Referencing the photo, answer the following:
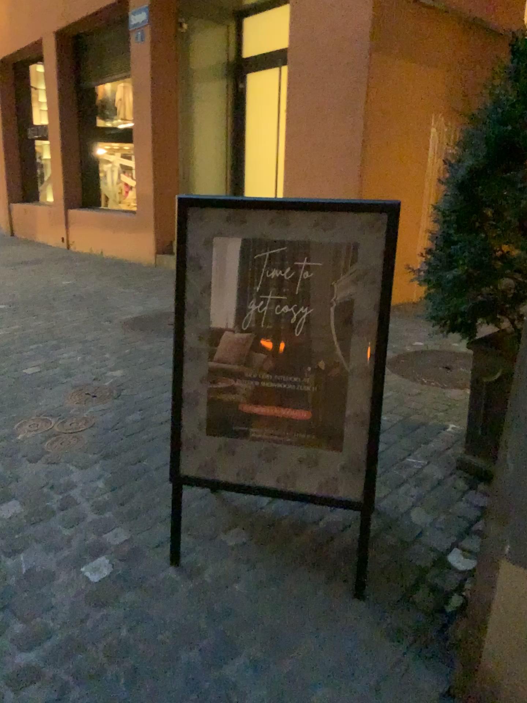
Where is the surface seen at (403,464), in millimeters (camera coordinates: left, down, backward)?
(-593, 506, -2441)

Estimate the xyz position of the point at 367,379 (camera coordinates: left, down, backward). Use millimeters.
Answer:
(-299, 100, -1648)

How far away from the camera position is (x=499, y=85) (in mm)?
2072

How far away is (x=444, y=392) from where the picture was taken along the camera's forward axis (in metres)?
3.22

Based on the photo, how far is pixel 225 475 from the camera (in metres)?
1.79

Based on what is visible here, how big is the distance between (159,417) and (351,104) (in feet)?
10.4

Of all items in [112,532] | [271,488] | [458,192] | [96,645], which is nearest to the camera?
[96,645]

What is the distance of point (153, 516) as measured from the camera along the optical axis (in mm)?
2086

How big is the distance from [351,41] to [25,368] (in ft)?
11.3

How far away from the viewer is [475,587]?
53.2 inches

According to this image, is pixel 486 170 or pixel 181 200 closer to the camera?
pixel 181 200

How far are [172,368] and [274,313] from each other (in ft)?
1.21

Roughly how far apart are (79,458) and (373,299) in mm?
1509

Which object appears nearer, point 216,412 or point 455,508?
point 216,412

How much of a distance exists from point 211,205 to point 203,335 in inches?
15.0

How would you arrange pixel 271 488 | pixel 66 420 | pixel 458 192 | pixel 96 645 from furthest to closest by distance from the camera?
1. pixel 66 420
2. pixel 458 192
3. pixel 271 488
4. pixel 96 645

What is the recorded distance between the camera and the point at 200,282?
1730mm

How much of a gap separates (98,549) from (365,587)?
865 mm

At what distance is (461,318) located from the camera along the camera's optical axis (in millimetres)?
2199

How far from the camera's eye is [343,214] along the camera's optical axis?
1.59 meters

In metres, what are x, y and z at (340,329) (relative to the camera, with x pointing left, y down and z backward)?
(-0.22, -0.04, -1.65)

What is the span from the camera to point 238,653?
1516 millimetres

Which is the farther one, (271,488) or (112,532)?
(112,532)
